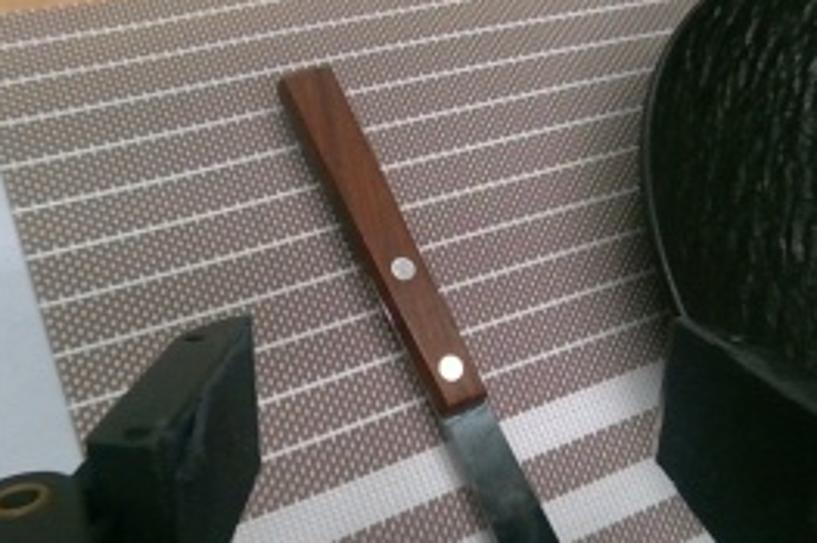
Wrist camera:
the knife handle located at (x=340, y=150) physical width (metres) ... 0.014
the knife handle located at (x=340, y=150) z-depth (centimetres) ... 17.4
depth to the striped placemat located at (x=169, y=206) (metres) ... 0.172
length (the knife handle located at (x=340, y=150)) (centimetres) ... 9.9
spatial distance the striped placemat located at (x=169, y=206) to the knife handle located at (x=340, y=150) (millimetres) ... 46
